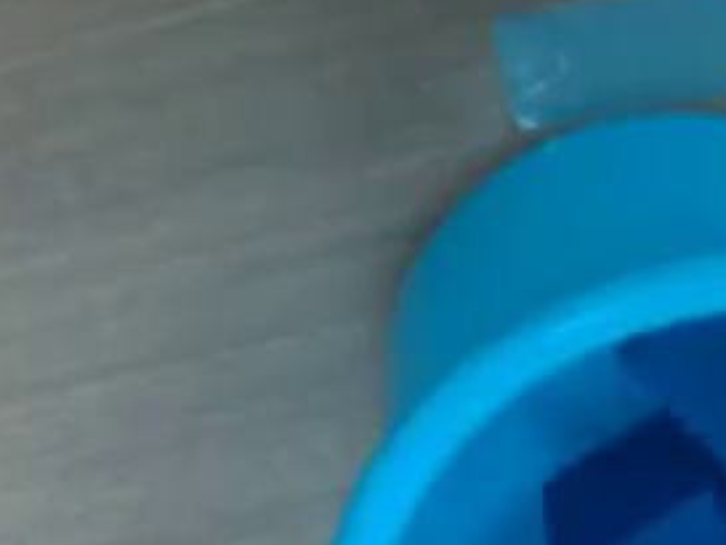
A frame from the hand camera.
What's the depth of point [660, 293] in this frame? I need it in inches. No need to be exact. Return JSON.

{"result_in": 7}

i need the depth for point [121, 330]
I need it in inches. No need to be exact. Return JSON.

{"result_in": 10}

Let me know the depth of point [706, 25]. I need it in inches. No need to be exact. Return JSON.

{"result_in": 9}

